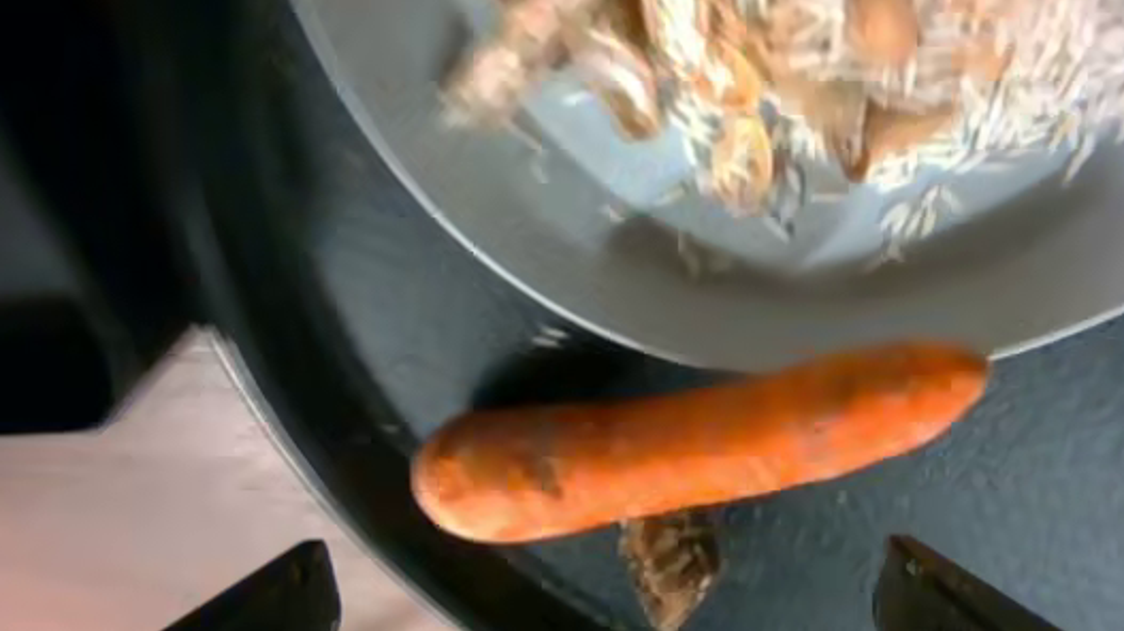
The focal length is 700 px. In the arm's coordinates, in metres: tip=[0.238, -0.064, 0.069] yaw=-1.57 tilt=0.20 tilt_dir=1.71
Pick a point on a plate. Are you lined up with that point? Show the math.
Plate: at (679, 278)
Where the gripper would land: (670, 331)
Gap right in the picture ≈ 0.001 m
Gap up in the picture ≈ 0.010 m
Picture right, in the arm's axes = (cos(yaw), sin(yaw)) = (cos(-1.57), sin(-1.57)) = (0.001, -1.000)
Picture up, in the arm's axes = (-sin(yaw), cos(yaw)) = (1.000, 0.001)
Move = gap right * picture right + gap up * picture up = 0.001 * (0.001, -1.000) + 0.010 * (1.000, 0.001) = (0.010, -0.001) m
New position = tip + move = (0.238, -0.064) + (0.010, -0.001) = (0.248, -0.065) m
Distance to move = sqrt(0.010^2 + (-0.001)^2) = 0.010 m
Lined up (within 0.02 m)? 0.010 < 0.02, so yes
